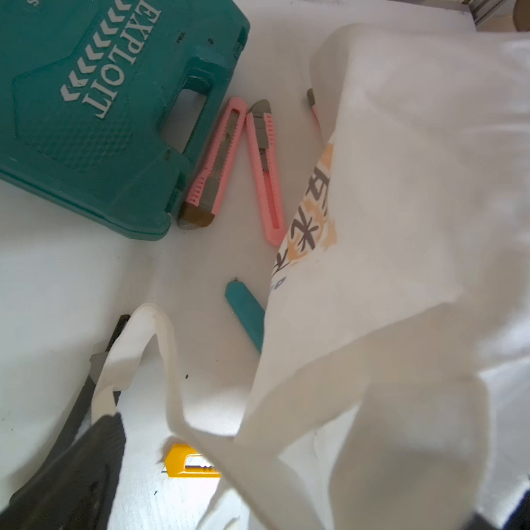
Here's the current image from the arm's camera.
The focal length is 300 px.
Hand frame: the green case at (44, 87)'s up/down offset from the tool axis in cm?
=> up by 10
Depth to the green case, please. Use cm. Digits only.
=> 22
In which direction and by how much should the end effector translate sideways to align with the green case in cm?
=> left by 15
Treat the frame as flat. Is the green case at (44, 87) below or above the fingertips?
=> above
